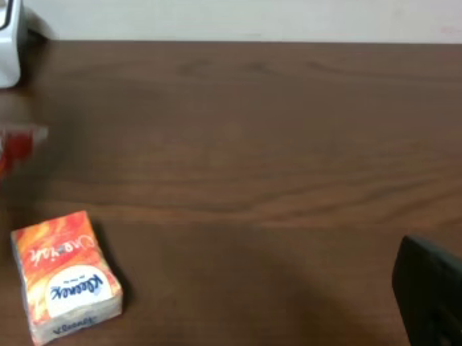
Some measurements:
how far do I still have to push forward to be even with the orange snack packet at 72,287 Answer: around 109 millimeters
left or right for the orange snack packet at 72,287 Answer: left
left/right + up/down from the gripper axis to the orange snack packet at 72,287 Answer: left: 57 millimeters, down: 114 millimeters
